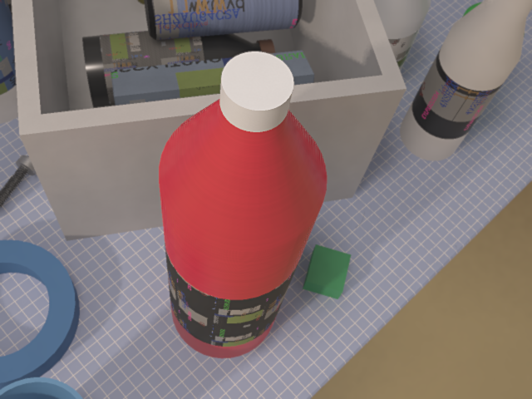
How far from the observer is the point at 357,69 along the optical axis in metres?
0.50

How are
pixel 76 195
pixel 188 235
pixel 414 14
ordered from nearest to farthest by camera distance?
pixel 188 235
pixel 76 195
pixel 414 14

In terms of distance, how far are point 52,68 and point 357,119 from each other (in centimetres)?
24.7

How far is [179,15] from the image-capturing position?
0.54m

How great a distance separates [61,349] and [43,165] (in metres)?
0.15

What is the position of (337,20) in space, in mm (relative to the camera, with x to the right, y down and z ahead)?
(59, -147, 527)

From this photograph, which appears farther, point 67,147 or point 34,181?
point 34,181

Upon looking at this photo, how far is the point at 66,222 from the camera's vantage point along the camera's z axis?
0.52 metres

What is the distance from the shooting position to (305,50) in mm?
633

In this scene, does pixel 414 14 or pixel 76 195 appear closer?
pixel 76 195

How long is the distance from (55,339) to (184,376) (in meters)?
0.10

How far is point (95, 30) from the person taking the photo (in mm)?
653

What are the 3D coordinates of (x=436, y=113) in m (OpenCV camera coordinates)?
(0.151, -0.076, 0.567)

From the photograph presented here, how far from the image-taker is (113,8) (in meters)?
0.67

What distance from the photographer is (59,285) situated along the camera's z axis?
509mm

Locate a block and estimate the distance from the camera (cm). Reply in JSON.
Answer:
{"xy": [327, 272], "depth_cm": 54.2}

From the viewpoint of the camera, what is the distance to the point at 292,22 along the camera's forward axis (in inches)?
22.39

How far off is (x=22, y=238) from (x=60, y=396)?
0.550 feet
